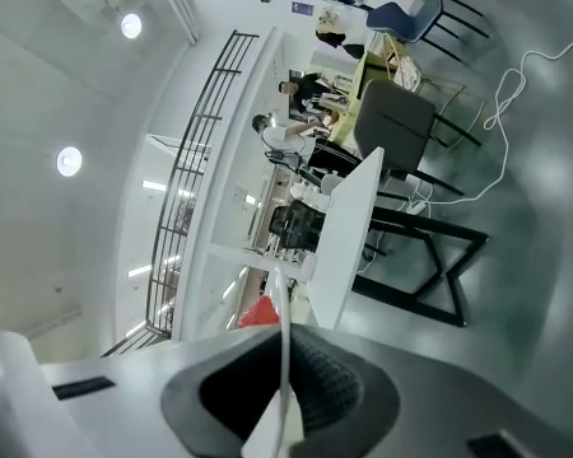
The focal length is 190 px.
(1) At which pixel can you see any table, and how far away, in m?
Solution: (345, 242), 0.7 m
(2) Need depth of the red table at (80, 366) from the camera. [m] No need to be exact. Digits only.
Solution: Not in frame.
